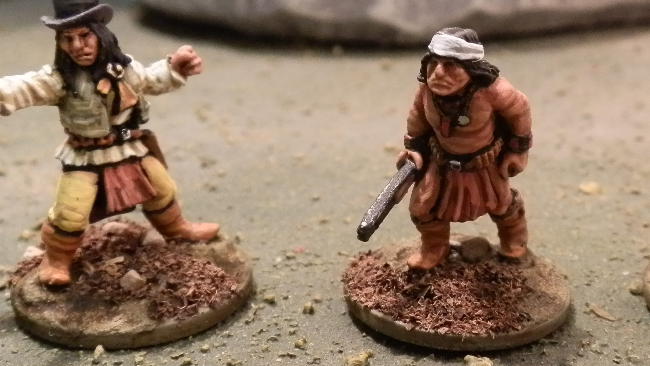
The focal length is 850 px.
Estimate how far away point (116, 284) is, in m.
0.092
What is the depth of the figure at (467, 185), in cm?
9.1
